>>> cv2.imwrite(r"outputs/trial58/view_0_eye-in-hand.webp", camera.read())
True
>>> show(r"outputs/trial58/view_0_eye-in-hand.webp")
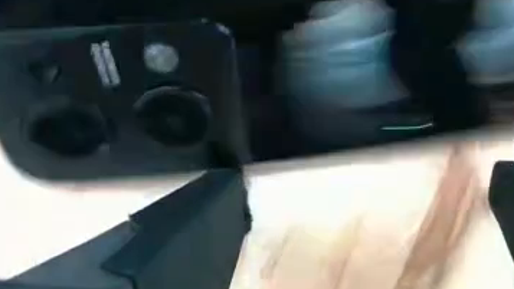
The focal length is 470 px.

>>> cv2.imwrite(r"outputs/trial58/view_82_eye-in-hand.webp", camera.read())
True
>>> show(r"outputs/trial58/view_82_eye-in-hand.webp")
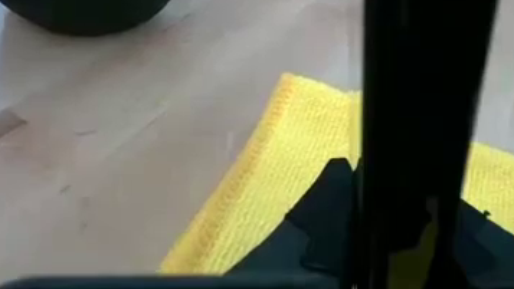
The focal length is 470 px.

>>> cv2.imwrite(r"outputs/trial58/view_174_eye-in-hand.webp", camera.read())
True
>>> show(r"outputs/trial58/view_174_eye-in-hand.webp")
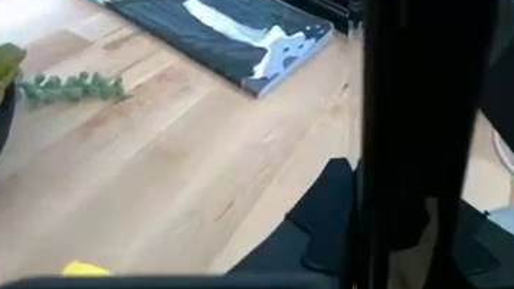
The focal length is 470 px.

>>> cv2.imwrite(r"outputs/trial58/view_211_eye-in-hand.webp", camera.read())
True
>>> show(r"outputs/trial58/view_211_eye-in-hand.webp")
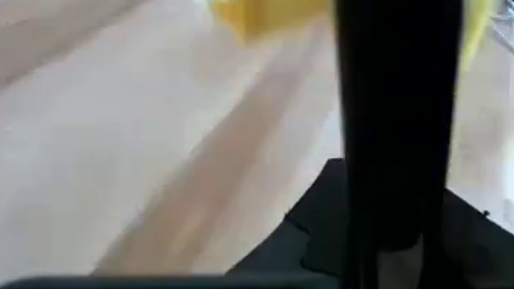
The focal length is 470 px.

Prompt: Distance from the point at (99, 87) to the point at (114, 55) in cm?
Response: 2.1 centimeters

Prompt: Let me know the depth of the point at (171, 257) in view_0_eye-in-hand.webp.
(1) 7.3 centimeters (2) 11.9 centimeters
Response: (1)

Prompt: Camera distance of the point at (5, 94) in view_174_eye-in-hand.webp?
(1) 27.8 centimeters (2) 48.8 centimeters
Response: (1)

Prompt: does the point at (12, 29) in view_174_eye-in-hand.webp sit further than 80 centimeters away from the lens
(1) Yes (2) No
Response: (2)

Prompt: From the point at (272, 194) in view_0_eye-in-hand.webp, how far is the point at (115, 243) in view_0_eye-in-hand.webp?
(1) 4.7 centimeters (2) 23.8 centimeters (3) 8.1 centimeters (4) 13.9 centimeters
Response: (3)

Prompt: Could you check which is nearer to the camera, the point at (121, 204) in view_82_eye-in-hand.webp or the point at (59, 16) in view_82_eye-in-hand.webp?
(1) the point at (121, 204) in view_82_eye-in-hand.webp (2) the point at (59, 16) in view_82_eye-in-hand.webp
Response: (1)

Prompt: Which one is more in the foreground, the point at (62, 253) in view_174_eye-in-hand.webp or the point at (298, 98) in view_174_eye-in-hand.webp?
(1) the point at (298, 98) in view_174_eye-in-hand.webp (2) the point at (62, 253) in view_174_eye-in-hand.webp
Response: (2)

